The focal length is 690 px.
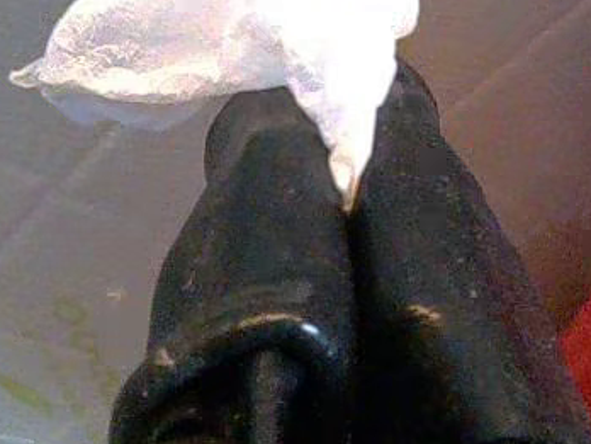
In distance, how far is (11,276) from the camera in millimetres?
267

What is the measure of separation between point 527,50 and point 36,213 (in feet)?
0.588

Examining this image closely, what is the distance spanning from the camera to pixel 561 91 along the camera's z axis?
23.8 cm

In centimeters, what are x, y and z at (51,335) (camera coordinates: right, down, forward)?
(-10.6, 4.9, 29.9)

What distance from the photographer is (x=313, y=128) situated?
0.219 ft

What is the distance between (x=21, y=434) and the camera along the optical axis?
14.01 inches

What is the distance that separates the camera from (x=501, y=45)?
0.727ft

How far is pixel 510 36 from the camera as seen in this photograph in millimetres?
219

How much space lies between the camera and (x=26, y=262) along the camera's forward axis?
262mm

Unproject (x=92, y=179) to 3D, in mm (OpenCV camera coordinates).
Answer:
(-70, -15, 235)

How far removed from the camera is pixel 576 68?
0.232 m

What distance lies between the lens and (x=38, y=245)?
0.256 metres

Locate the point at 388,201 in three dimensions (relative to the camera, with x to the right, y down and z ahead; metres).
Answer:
(0.008, -0.002, 0.061)
